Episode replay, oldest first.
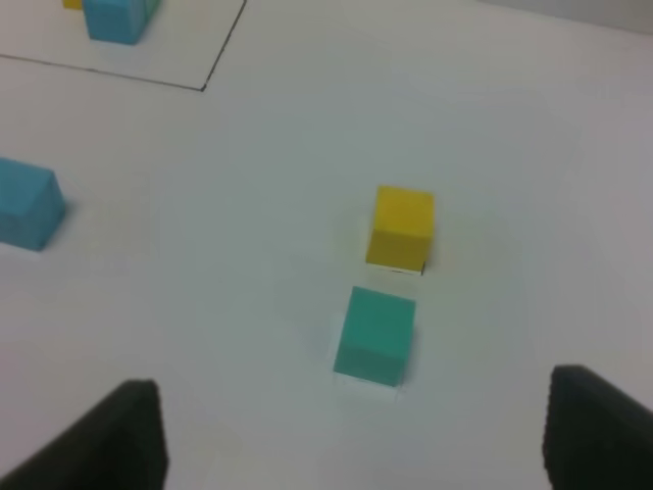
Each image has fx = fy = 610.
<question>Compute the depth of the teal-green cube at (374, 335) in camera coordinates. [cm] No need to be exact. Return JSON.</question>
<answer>{"answer_cm": 36}</answer>
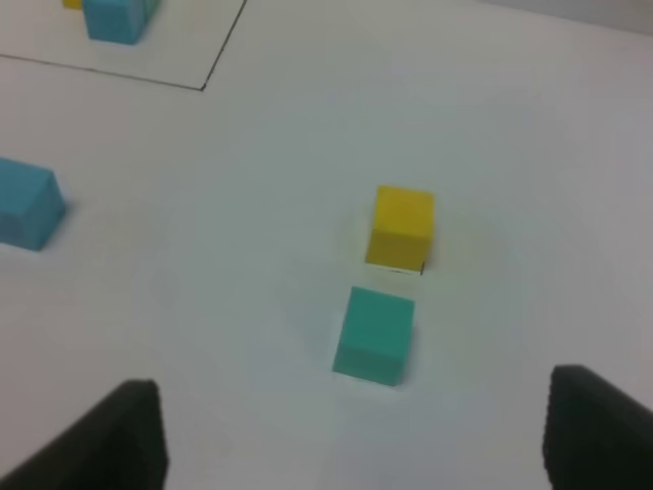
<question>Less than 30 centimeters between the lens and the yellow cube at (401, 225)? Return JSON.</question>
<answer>{"answer": false}</answer>
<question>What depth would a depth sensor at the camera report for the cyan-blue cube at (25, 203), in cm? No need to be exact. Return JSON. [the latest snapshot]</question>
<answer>{"answer_cm": 39}</answer>
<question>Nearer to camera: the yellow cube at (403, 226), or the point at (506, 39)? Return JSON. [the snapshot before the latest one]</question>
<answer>{"answer": "yellow cube at (403, 226)"}</answer>
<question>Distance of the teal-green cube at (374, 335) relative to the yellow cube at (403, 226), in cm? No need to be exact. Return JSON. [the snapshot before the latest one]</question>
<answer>{"answer_cm": 9}</answer>
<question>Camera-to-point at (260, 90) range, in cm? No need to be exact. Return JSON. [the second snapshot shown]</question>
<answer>{"answer_cm": 55}</answer>
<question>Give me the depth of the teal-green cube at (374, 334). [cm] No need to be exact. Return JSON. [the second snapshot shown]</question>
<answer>{"answer_cm": 36}</answer>
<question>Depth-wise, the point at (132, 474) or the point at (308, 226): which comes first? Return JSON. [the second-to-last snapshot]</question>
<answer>{"answer": "point at (132, 474)"}</answer>
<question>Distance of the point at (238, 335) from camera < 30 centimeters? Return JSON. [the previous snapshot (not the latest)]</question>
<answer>{"answer": false}</answer>
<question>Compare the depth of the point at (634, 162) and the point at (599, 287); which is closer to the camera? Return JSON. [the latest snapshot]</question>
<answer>{"answer": "point at (599, 287)"}</answer>
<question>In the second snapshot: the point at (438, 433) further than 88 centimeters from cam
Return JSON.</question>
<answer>{"answer": false}</answer>
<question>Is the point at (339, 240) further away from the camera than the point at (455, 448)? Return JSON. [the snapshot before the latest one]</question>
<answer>{"answer": true}</answer>
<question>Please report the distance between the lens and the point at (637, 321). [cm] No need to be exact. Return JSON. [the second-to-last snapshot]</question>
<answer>{"answer_cm": 43}</answer>
